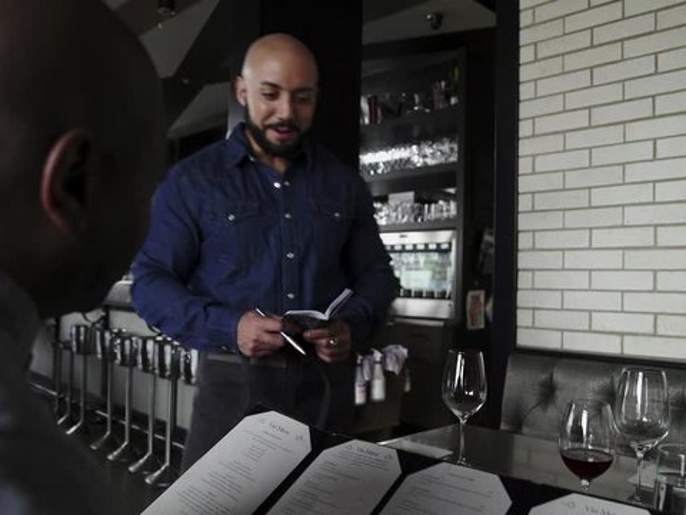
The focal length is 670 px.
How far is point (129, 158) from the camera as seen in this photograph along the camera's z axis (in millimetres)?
431

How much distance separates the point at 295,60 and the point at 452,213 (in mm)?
3770

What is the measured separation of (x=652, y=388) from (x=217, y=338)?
1.04m

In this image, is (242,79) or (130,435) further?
(130,435)

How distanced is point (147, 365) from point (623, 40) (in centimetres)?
344

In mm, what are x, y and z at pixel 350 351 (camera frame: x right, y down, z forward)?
(22, 262, 1867)

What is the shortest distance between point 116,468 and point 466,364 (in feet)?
11.4

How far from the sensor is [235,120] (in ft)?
12.5

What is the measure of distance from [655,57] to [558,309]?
962 millimetres

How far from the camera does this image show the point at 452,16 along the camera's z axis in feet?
16.3

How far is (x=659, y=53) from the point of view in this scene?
230cm

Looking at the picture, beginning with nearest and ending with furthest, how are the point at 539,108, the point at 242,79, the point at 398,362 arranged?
1. the point at 242,79
2. the point at 539,108
3. the point at 398,362

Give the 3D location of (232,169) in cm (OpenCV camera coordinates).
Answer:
(-32, -26, 196)

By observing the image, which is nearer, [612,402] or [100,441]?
[612,402]

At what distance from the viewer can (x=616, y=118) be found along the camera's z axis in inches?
94.8

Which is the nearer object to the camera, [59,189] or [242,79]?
[59,189]

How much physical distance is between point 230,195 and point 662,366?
4.95 feet

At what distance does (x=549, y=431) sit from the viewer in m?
2.22

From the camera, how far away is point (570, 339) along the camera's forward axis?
2.51 meters

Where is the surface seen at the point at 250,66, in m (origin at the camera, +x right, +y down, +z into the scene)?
(-0.25, -0.53, 1.85)

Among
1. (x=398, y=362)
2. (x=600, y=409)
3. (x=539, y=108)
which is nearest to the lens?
(x=600, y=409)

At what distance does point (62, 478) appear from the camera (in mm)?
319

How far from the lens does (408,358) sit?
16.6ft
